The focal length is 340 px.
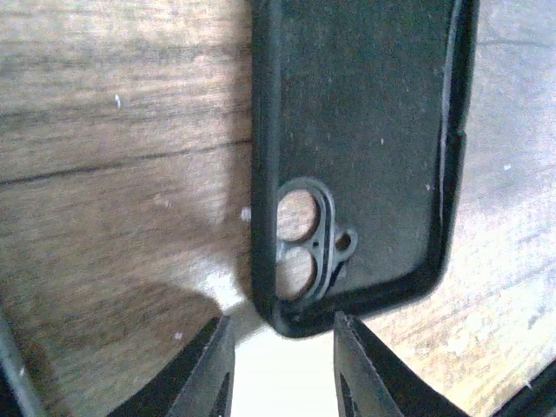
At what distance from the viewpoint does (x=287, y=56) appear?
0.088 metres

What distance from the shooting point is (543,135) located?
0.165 metres

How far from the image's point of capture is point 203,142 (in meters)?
0.085

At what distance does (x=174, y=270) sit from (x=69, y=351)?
2.9 centimetres

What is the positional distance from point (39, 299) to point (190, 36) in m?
0.068

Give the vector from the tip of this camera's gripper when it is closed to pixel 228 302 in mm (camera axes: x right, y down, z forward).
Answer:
(-16, -9, 1)

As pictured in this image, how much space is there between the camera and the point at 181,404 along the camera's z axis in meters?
0.054

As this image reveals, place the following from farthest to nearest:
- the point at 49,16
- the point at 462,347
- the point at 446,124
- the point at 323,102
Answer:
the point at 462,347 → the point at 446,124 → the point at 323,102 → the point at 49,16

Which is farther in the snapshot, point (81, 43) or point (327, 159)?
point (327, 159)

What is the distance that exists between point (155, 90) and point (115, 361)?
0.067 m

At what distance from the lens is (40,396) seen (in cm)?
7.7

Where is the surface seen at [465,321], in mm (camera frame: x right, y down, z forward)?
(88, 53, 161)

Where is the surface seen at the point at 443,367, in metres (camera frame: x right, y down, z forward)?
(0.077, 0.073, 0.159)

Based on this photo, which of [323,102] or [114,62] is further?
[323,102]

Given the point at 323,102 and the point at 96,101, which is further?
the point at 323,102

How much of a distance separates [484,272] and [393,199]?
0.081m

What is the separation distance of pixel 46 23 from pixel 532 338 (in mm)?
266

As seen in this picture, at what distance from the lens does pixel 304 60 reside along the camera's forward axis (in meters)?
0.091

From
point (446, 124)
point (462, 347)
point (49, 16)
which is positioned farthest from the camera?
point (462, 347)

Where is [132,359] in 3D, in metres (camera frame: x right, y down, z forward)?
(-0.038, 0.038, 0.086)

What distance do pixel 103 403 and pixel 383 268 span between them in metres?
0.093

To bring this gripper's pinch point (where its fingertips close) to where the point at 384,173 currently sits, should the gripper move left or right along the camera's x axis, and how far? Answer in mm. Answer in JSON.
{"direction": "right", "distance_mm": 33}

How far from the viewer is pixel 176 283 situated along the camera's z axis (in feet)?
0.289

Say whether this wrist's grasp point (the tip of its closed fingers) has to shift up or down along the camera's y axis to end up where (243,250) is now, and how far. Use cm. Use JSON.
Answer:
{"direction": "up", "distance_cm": 2.4}

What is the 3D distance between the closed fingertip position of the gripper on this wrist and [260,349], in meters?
0.015

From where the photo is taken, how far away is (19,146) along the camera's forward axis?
67 mm

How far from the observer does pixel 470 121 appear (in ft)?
0.443
